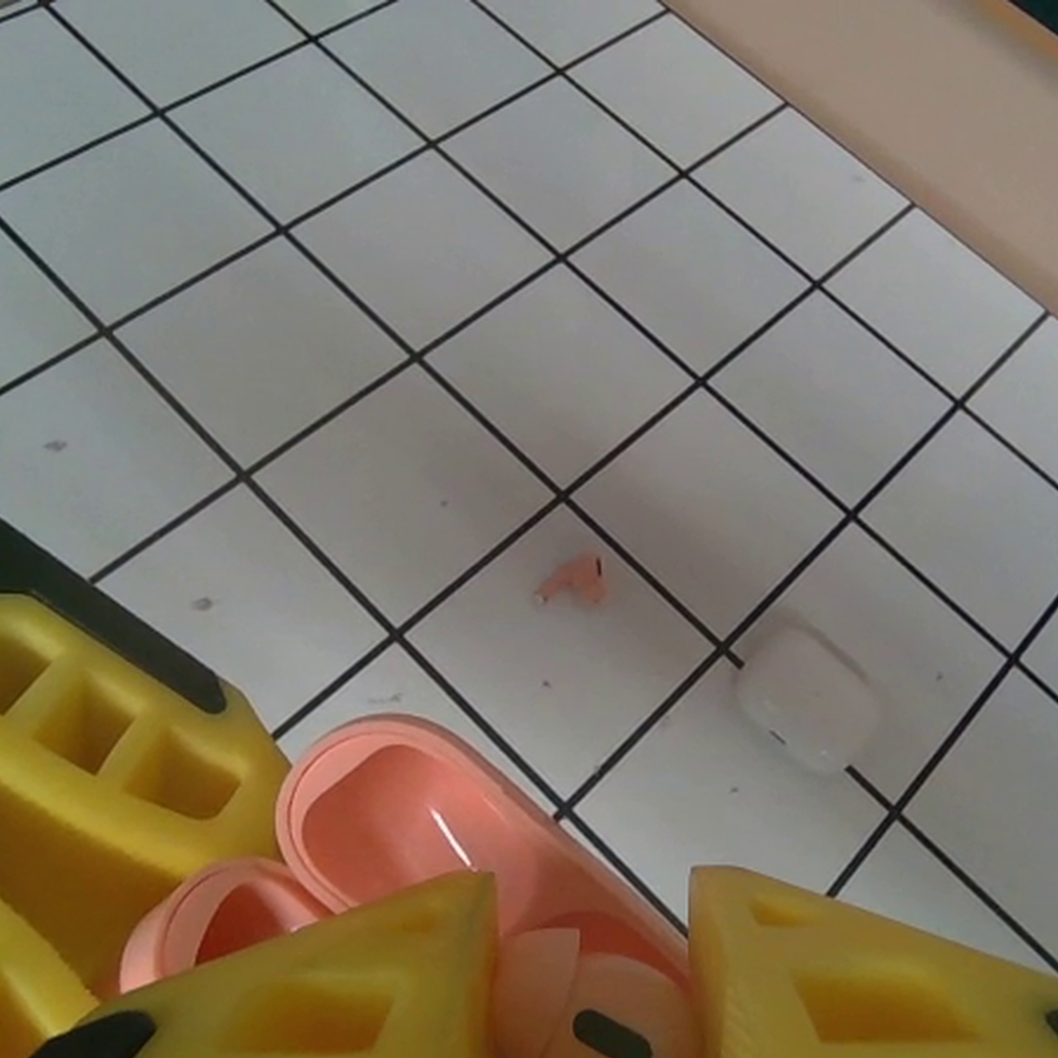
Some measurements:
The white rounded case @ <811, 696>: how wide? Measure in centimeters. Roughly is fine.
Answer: Around 6 cm.
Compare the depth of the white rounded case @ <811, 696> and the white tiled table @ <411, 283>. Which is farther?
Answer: The white tiled table.
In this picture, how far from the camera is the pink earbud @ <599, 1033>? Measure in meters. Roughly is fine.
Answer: Around 0.08 m.
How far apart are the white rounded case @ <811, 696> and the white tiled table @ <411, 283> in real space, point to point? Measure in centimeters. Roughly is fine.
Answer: Around 28 cm.
